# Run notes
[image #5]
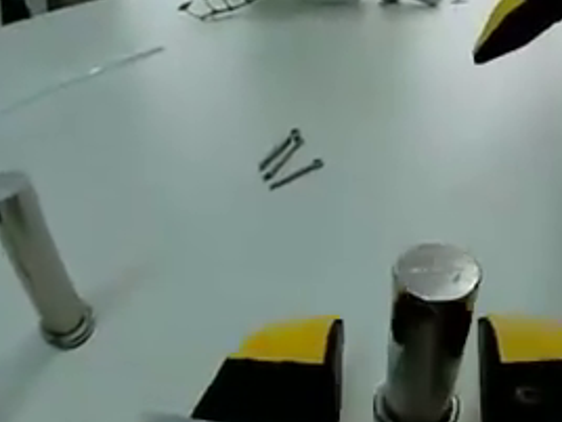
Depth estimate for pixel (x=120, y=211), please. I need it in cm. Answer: 23.2 cm
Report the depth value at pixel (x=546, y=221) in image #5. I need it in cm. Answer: 19.9 cm
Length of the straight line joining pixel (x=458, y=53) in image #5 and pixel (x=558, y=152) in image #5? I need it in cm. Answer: 26.8 cm
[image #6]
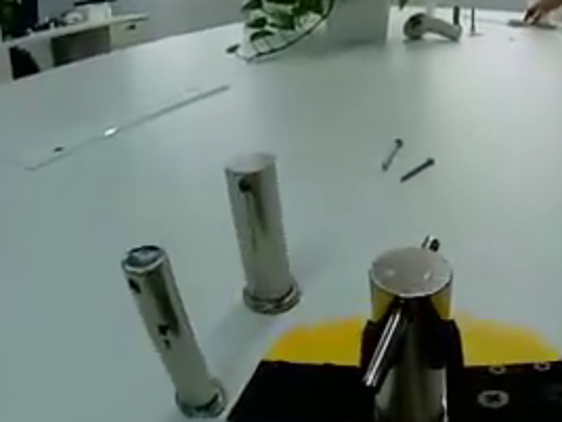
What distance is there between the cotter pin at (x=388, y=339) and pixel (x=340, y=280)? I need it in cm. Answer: 10.8 cm
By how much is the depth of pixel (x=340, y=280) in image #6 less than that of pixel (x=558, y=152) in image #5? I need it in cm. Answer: 5.6 cm
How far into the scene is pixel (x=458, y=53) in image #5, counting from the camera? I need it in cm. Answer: 47.7 cm
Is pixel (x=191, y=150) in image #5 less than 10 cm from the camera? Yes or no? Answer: no
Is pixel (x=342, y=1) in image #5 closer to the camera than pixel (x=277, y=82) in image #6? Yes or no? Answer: no
